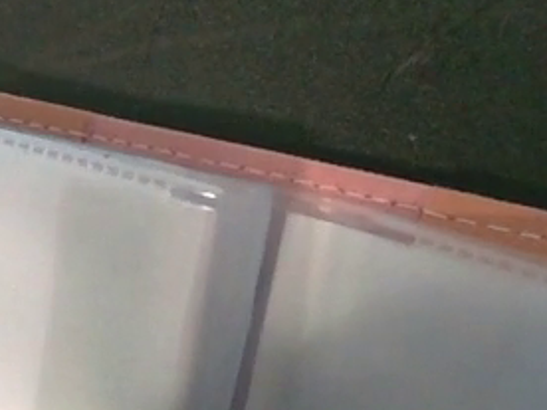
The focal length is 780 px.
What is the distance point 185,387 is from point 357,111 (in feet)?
0.122

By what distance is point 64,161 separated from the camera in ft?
0.295

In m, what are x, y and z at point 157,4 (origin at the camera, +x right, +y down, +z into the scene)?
(-0.015, -0.025, 0.098)

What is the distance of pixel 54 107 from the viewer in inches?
3.97

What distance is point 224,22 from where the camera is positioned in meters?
0.096

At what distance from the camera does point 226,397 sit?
0.087m

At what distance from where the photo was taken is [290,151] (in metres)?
0.094

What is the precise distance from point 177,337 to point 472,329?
0.103 feet

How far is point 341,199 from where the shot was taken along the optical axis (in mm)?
87

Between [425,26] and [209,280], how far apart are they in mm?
37

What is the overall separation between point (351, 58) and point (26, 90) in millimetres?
44

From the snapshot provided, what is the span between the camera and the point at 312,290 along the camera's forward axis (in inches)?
3.35

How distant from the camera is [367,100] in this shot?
9.2cm

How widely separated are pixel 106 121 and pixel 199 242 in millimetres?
23

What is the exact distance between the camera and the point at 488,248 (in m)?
0.082

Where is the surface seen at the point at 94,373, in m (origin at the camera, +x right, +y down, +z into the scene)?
(-0.021, 0.020, 0.090)

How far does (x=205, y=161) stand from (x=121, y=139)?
12mm

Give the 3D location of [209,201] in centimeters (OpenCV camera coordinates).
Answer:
(-0.7, 0.0, 8.6)
